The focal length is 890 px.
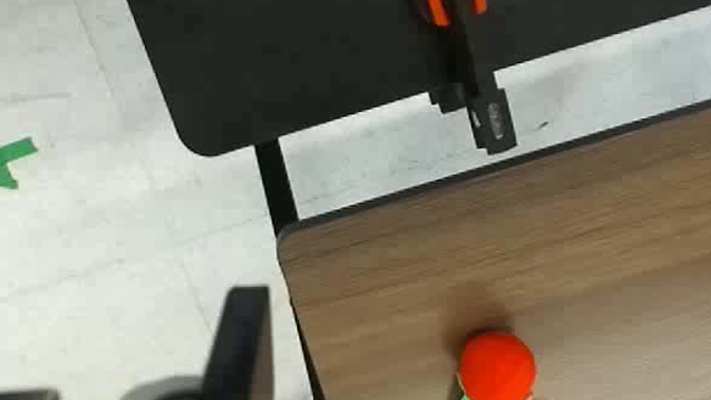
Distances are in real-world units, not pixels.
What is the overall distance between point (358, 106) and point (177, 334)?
1026 millimetres

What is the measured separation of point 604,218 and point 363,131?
833 millimetres

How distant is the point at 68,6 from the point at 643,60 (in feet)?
2.842

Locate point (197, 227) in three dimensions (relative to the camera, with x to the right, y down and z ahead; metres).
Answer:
(-0.241, 0.043, 1.377)

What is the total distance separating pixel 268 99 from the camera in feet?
1.613

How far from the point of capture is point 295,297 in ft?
2.016

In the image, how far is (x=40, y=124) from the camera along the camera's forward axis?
4.184ft

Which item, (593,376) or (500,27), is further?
(593,376)

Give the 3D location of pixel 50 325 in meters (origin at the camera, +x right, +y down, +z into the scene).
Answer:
(-0.474, 0.196, 1.407)

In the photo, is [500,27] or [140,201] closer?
[500,27]

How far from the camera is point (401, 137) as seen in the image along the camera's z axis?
1.439 m

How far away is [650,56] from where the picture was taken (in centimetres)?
140.9

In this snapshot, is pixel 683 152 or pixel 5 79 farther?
pixel 5 79

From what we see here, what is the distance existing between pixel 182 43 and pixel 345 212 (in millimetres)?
179

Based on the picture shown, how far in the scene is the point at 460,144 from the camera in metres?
1.454

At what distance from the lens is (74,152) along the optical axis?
1.299 metres

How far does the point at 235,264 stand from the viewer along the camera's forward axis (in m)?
1.414

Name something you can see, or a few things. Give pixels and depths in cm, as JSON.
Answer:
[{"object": "table", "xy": [655, 220], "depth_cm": 62.8}, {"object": "black bench", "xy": [266, 1], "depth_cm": 47.2}]
